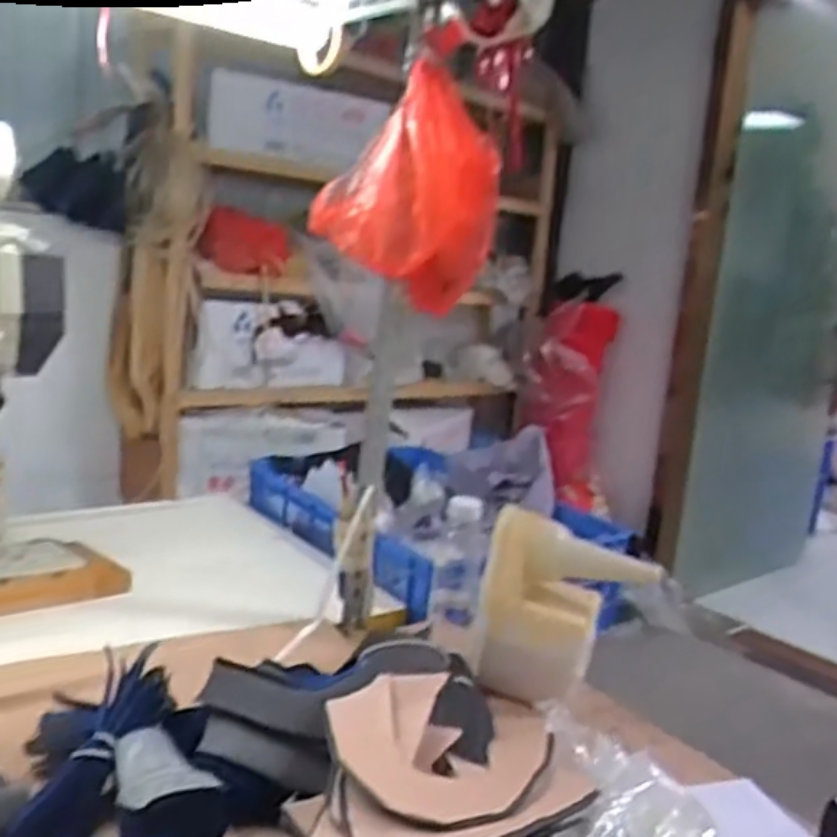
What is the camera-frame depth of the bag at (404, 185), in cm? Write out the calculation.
Edges: (445, 68), (321, 238)
Real span across the line of sight: about 23.6 cm
Apparent span = sqrt((445 - 321)^2 + (238 - 68)^2) = 210 px
Focal length: about 870 px
Depth = focal length * real span / apparent span = 870 * 23.6 / 210 = 97.8 cm
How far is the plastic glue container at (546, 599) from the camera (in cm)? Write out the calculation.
Edges: (583, 539), (514, 698)
Real span across the line of sight: about 19.7 cm
Apparent span = sqrt((583 - 514)^2 + (698 - 539)^2) = 173 px
Depth = focal length * real span / apparent span = 870 * 19.7 / 173 = 99.1 cm
